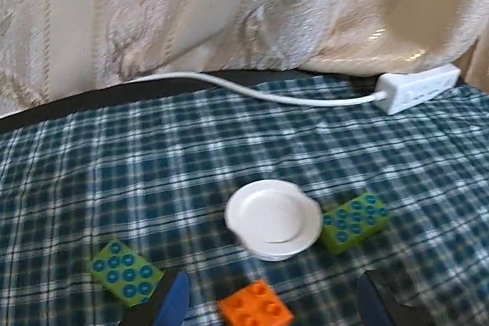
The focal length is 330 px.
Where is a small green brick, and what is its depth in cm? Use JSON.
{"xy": [347, 225], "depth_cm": 23.5}
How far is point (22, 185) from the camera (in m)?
0.242
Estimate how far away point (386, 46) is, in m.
0.367
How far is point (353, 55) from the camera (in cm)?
38.1
